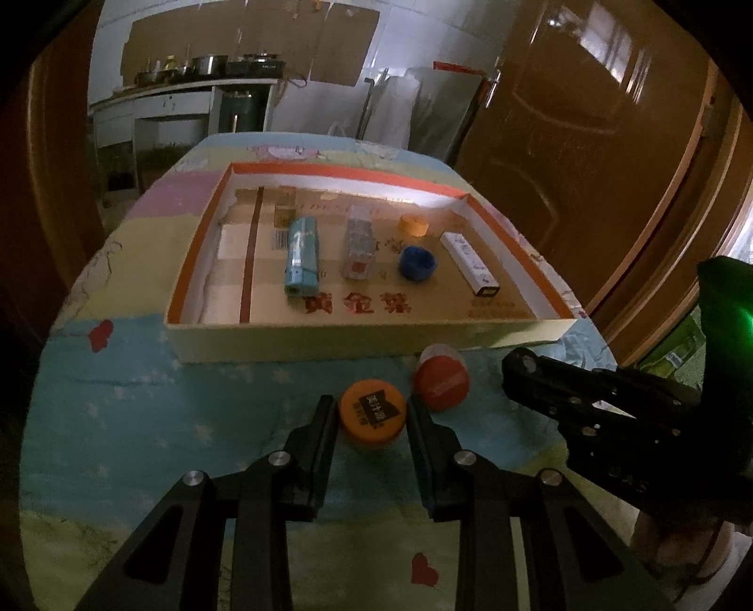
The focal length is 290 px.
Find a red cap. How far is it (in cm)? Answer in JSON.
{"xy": [443, 383], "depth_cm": 14.9}
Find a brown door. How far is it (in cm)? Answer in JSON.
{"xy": [588, 141], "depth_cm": 44.1}
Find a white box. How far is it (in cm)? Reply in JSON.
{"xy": [471, 263], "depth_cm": 24.9}
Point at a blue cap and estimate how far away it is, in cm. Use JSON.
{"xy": [417, 263], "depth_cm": 22.8}
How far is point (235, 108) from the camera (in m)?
1.121
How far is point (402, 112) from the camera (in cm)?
112.3
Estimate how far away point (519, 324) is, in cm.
18.6
